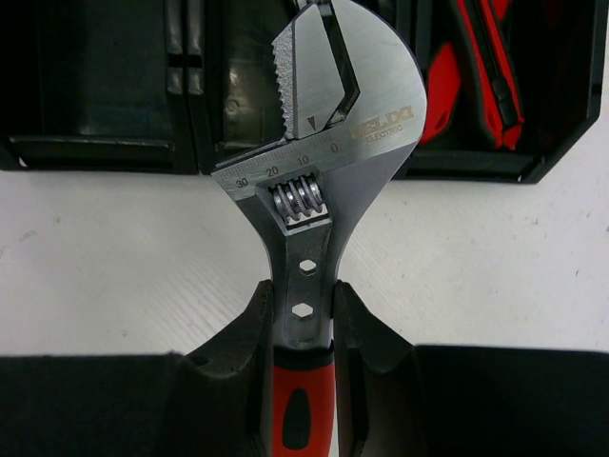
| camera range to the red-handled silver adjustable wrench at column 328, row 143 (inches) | 4 |
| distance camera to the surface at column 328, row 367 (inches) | 6 |
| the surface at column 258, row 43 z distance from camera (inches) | 10 |
